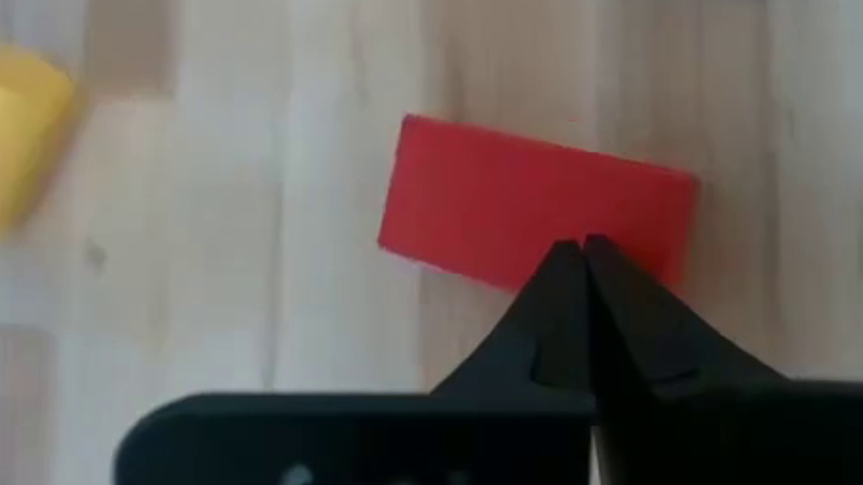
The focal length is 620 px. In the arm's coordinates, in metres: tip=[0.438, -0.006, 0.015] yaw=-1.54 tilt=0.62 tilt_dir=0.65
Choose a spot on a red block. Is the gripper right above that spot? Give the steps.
Red block: at (536, 206)
Where the gripper would land: (601, 266)
Error right in the picture ≈ -0.007 m
Error up in the picture ≈ 0.011 m
Picture right, in the arm's axes = (cos(yaw), sin(yaw)) = (cos(-1.54), sin(-1.54)) = (0.031, -1.000)
Picture up, in the arm's axes = (-sin(yaw), cos(yaw)) = (1.000, 0.031)
Move = error right × picture right + error up × picture up = -0.007 × (0.031, -1.000) + 0.011 × (1.000, 0.031) = (0.011, 0.007) m
New position = tip + move = (0.438, -0.006) + (0.011, 0.007) = (0.449, 0.001) m
Length of the move = √(0.011² + 0.007²) = 0.013 m
Lined up (within 0.02 m)? 0.013 < 0.02, so yes
